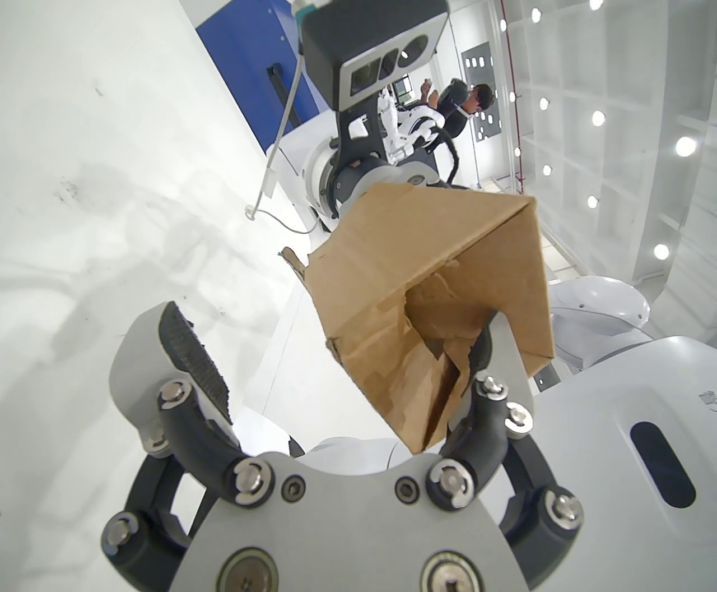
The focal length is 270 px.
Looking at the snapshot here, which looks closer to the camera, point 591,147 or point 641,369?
point 641,369

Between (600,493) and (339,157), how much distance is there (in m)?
0.35

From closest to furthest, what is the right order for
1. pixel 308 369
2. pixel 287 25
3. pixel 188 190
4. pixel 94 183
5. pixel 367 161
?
pixel 367 161
pixel 94 183
pixel 188 190
pixel 287 25
pixel 308 369

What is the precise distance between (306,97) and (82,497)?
70.4 cm

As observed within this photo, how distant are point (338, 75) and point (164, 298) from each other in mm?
276

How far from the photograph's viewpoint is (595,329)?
350 mm

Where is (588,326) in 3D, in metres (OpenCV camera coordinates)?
(0.333, 0.032, 0.356)

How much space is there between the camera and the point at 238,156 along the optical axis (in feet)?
1.56

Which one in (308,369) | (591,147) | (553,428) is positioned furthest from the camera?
(591,147)

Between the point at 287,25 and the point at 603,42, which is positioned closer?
the point at 287,25

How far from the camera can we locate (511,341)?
0.10 meters

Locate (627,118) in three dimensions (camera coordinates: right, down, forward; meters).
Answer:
(3.681, -2.448, 3.133)

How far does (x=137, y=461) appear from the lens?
0.713ft

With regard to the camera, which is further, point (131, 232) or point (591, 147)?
point (591, 147)

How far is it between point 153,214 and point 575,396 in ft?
1.67

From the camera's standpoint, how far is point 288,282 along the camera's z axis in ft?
1.72

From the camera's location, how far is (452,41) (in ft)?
16.12

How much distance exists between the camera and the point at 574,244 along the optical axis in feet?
16.33

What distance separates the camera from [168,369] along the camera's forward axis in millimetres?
76

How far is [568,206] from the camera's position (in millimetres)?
4943

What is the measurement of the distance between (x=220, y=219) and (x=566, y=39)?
6078 mm

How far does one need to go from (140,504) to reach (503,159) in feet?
24.49

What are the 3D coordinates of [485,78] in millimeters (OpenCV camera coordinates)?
(2768, -4569, 5145)
